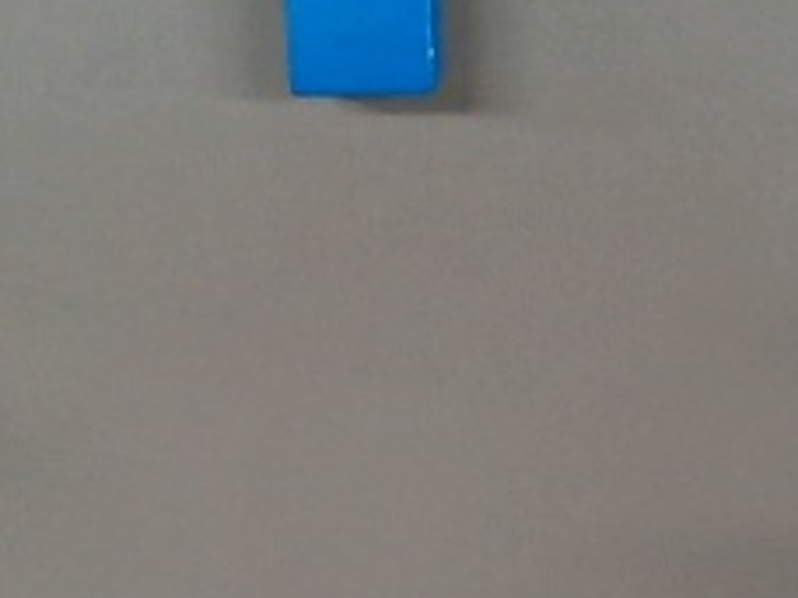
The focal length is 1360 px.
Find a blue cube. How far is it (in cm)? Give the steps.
Pixel: (365, 15)
Opposite edges: (281, 19), (446, 19)
Apparent span = 446 − 281 = 165 px
Real span ≈ 5.6 cm
Distance = focal length × real span / apparent span = 1360 × 5.6 / 165 = 46.2 cm
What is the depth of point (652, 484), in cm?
55.8
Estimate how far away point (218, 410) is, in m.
0.56
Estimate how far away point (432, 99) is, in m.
0.51
